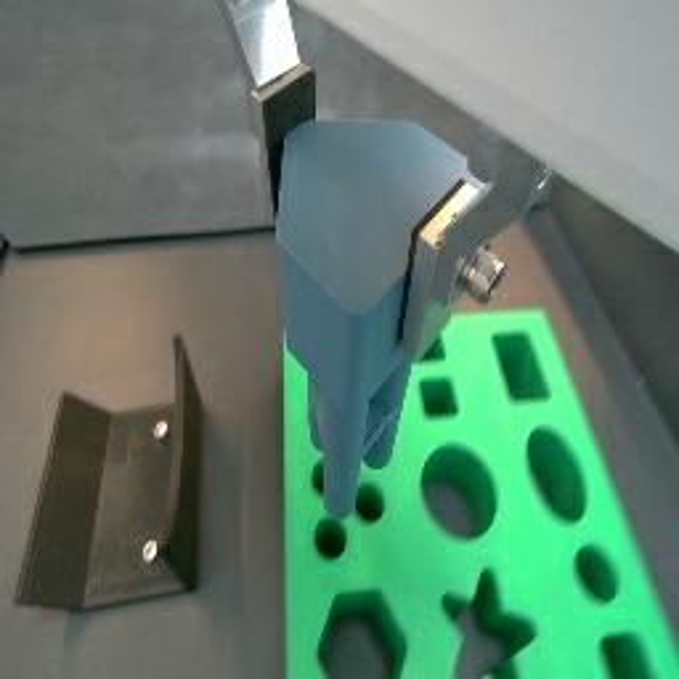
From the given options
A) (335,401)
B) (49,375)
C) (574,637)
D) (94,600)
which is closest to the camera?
(335,401)

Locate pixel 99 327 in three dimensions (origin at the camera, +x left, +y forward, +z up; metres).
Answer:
(0.230, 0.407, 0.009)

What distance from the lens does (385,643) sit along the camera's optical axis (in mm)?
283

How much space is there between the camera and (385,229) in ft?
0.412

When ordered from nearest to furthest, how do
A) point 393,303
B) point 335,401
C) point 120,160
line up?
point 393,303 < point 335,401 < point 120,160

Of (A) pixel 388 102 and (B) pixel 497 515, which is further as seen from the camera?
(A) pixel 388 102

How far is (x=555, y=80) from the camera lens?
0.062 meters

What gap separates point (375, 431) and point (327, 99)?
35.4cm

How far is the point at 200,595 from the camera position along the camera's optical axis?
296 millimetres

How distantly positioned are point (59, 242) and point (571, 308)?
1.828 feet

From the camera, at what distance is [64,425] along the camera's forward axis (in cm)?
32.0

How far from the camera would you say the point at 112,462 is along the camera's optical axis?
334 millimetres

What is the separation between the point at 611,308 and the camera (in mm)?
425

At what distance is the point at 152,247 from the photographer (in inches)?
18.13

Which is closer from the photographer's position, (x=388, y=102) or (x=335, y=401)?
(x=335, y=401)

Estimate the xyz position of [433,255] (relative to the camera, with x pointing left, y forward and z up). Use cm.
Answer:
(-2.8, 11.3, 1.7)

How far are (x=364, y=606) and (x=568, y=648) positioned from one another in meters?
0.123

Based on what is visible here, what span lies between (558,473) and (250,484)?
0.243 metres

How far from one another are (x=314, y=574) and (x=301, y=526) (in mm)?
24

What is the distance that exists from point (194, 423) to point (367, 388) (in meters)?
0.230

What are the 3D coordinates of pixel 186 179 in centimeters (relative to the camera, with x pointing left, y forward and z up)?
(16.1, 46.0, 13.4)

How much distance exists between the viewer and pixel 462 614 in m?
0.292

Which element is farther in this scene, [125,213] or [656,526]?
[125,213]
